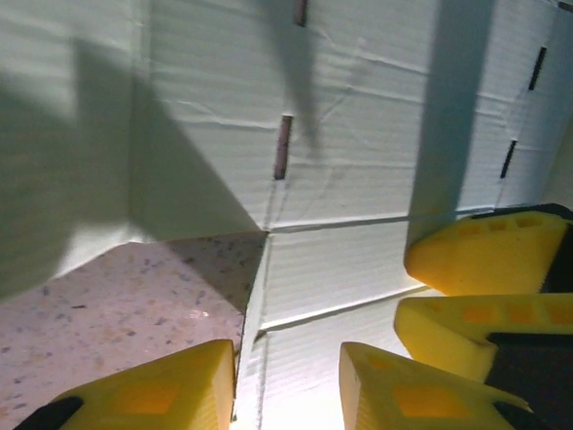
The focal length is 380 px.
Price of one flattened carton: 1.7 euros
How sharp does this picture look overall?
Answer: Slightly soft and grainy
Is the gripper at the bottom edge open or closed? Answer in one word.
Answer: Open
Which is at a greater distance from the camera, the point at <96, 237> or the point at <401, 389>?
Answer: The point at <96, 237> is the more distant one.
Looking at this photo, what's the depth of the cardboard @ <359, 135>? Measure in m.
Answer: Roughly 0.138m.
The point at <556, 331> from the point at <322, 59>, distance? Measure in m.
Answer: Close to 0.105m.
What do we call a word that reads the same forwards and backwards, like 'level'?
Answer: A word that reads the same in both directions is called a palindrome.
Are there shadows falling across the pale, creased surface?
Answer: Yes, dark shadows fall across it in several places.
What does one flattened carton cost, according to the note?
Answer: 1.7 euros
